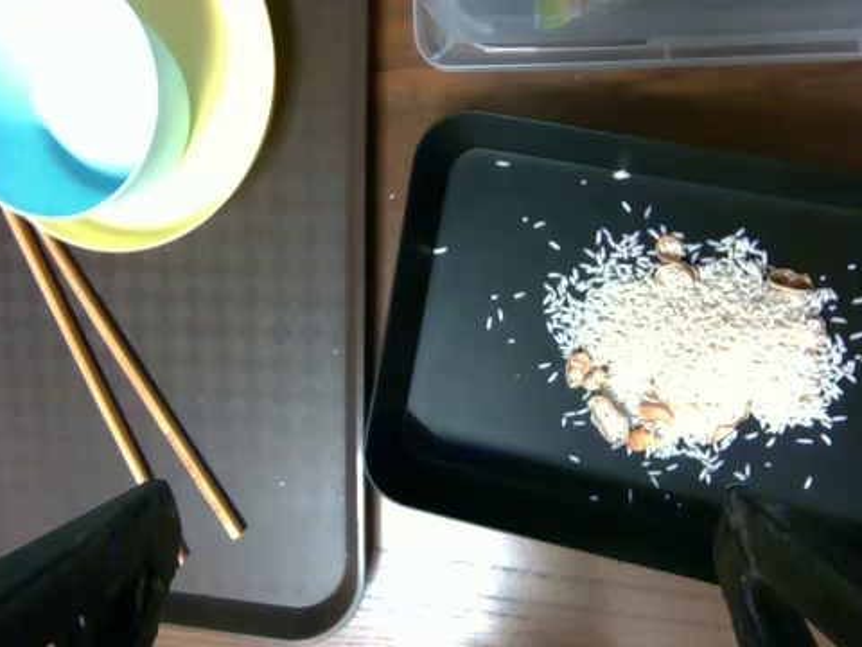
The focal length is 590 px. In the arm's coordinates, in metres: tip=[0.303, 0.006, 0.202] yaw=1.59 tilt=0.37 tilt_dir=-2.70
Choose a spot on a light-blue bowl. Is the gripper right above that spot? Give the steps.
Light-blue bowl: at (63, 105)
Spot straight below the gripper: (505, 351)
Offset right in the picture ≈ -0.247 m
Offset up in the picture ≈ 0.133 m
Picture right, in the arm's axes = (cos(yaw), sin(yaw)) = (cos(1.59), sin(1.59)) = (-0.019, 1.000)
Picture up, in the arm's axes = (-sin(yaw), cos(yaw)) = (-1.000, -0.019)
Move = offset right × picture right + offset up × picture up = -0.247 × (-0.019, 1.000) + 0.133 × (-1.000, -0.019) = (-0.128, -0.250) m
New position = tip + move = (0.303, 0.006) + (-0.128, -0.250) = (0.175, -0.244) m
Length of the move = √((-0.128)² + (-0.250)²) = 0.281 m
Lined up (within 0.02 m)? 0.281 ≥ 0.02, so no
